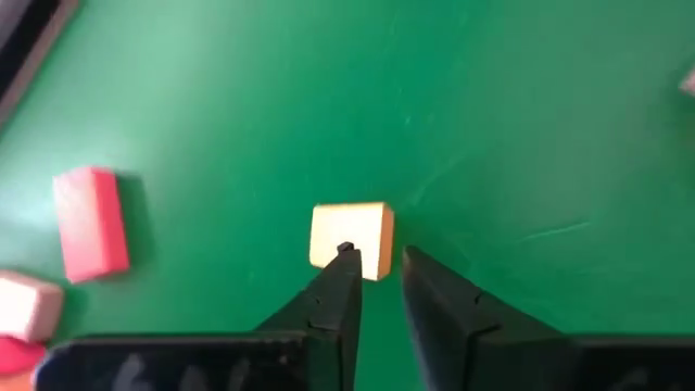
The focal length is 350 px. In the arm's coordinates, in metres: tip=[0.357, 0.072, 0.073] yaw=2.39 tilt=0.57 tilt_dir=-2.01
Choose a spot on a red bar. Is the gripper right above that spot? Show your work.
Red bar: at (91, 222)
Going straight down, the gripper lands at: (399, 263)
Error right in the image ≈ -0.183 m
Error up in the image ≈ 0.026 m
Image right, in the arm's axes = (cos(yaw), sin(yaw)) = (cos(2.39), sin(2.39)) = (-0.731, 0.683)
Image up, in the arm's axes = (-sin(yaw), cos(yaw)) = (-0.683, -0.731)
Move = error right × image right + error up × image up = -0.183 × (-0.731, 0.683) + 0.026 × (-0.683, -0.731) = (0.116, -0.144) m
Goal = tip + move = (0.357, 0.072) + (0.116, -0.144) = (0.473, -0.072) m
Distance to move = √(0.116² + (-0.144)²) = 0.185 m
Lined up (within 0.02 m)? 0.185 ≥ 0.02, so no
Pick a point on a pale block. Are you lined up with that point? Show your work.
Pale block: at (26, 306)
Going straight down, the gripper lands at: (399, 263)
Error right in the image ≈ -0.232 m
Error up in the image ≈ -0.025 m
Image right, in the arm's axes = (cos(yaw), sin(yaw)) = (cos(2.39), sin(2.39)) = (-0.731, 0.683)
Image up, in the arm's axes = (-sin(yaw), cos(yaw)) = (-0.683, -0.731)
Move = error right × image right + error up × image up = -0.232 × (-0.731, 0.683) + (-0.025) × (-0.683, -0.731) = (0.187, -0.140) m
Goal = tip + move = (0.357, 0.072) + (0.187, -0.140) = (0.544, -0.068) m
Distance to move = √(0.187² + (-0.140)²) = 0.234 m
Lined up (within 0.02 m)? 0.234 ≥ 0.02, so no
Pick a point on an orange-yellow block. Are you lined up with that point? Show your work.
Orange-yellow block: at (352, 238)
Going straight down, the gripper lands at: (399, 263)
Error right in the image ≈ -0.020 m
Error up in the image ≈ 0.011 m
Image right, in the arm's axes = (cos(yaw), sin(yaw)) = (cos(2.39), sin(2.39)) = (-0.731, 0.683)
Image up, in the arm's axes = (-sin(yaw), cos(yaw)) = (-0.683, -0.731)
Move = error right × image right + error up × image up = -0.020 × (-0.731, 0.683) + 0.011 × (-0.683, -0.731) = (0.007, -0.022) m
Goal = tip + move = (0.357, 0.072) + (0.007, -0.022) = (0.364, 0.050) m
Distance to move = √(0.007² + (-0.022)²) = 0.023 m
Lined up (within 0.02 m)? 0.023 ≥ 0.02, so no
